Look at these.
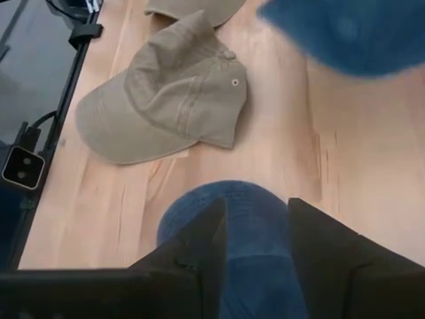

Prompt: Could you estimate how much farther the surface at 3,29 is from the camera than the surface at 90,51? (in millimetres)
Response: 1952mm

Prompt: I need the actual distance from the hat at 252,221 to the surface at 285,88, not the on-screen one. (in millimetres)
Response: 165mm

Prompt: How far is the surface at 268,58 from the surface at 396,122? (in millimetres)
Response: 165mm

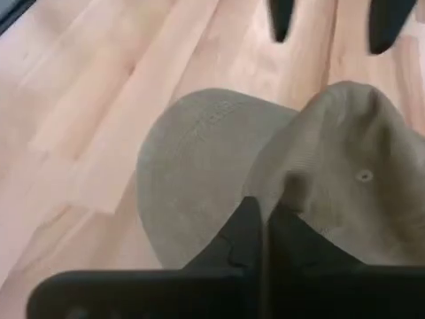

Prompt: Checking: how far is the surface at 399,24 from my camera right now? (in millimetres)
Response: 86mm

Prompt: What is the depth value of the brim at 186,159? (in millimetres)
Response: 171mm

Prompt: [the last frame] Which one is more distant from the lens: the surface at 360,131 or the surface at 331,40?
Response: the surface at 331,40

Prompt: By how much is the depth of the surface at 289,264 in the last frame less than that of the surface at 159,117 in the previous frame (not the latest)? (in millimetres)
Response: 251mm

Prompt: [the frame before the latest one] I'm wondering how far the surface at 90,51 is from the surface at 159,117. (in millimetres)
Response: 242mm

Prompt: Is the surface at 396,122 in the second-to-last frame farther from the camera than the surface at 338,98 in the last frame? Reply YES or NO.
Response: YES

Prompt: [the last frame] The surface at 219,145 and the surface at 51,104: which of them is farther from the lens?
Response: the surface at 51,104

